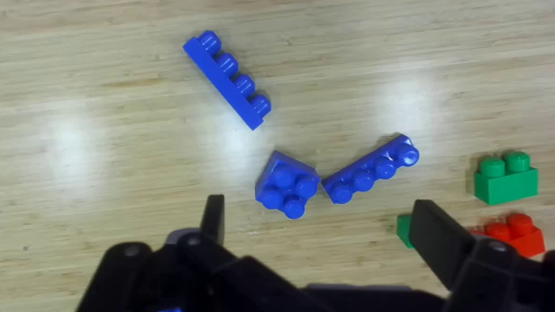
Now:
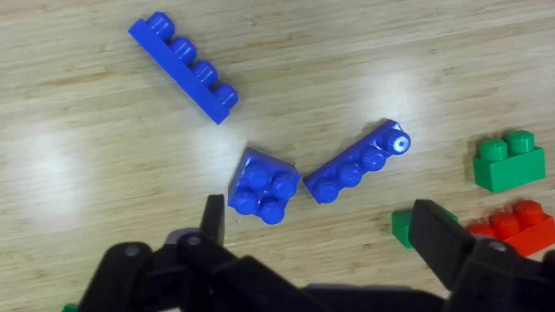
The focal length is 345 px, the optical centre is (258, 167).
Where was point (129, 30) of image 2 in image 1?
[183, 46]
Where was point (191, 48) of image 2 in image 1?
[234, 63]
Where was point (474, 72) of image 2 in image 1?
[481, 97]
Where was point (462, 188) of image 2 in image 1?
[462, 198]
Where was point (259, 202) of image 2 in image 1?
[283, 198]
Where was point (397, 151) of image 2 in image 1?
[407, 163]
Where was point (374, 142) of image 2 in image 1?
[386, 154]
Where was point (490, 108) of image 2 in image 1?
[493, 129]
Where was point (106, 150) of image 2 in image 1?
[153, 145]
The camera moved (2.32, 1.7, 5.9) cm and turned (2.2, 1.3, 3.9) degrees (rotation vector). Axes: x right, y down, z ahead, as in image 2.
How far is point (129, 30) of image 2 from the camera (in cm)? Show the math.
In image 1: (183, 46)
Lens distortion: small
Corrected for the turn = (183, 46) rotated by (-2.2, -1.3, -3.9) degrees = (168, 66)
Shift in x = 168 - 129 = 39 px
Pixels from centre = 168 - 258 = -90 px
Depth = (focal length * move right - pixels from centre * move ahead) / shift = (345 * 2.32 - (-90) * 5.9) / 39 = (800.4 - (-531)) / 39 = 1331.4 / 39 = 34.1 cm
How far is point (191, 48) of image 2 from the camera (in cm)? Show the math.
In image 1: (234, 63)
Lens distortion: small
Corrected for the turn = (234, 63) rotated by (-2.2, -1.3, -3.9) degrees = (220, 79)
Shift in y = 79 - 48 = 31 px
Pixels from centre = 79 - 167 = -88 px
Depth = (focal length * move down - pixels from centre * move ahead) / shift = (345 * 1.7 - (-88) * 5.9) / 31 = (586.5 - (-519.2)) / 31 = 1105.7 / 31 = 35.7 cm
